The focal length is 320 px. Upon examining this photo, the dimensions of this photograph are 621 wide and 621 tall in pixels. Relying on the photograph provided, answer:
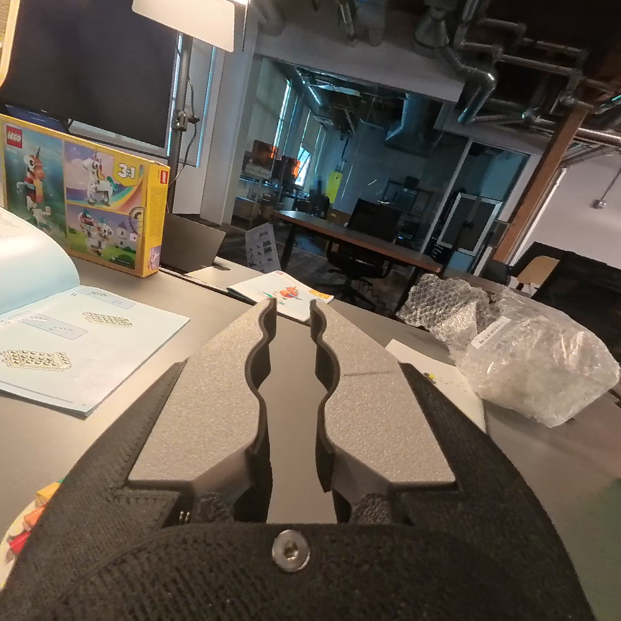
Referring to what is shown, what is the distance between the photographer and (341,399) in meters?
0.082

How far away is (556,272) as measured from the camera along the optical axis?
1668 millimetres

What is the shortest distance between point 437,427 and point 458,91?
534.5 centimetres

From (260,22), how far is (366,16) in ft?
5.123

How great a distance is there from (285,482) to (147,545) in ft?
0.525

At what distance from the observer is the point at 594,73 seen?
379.7cm

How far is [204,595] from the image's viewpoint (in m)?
0.042

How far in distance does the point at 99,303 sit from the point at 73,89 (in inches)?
69.11

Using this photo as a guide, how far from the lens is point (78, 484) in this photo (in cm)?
5.9

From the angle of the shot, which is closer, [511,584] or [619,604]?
[511,584]

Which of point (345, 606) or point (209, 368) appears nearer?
point (345, 606)

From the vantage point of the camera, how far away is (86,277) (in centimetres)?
36.8

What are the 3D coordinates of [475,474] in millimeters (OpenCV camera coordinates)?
(33, 34, 65)

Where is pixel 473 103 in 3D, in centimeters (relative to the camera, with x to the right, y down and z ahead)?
(210.6, -266.9, 448.8)

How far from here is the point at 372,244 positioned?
217.2 centimetres

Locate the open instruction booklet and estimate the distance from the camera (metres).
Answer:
[50,344], 0.238 metres

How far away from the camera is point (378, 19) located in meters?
3.760

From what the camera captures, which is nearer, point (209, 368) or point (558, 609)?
point (558, 609)
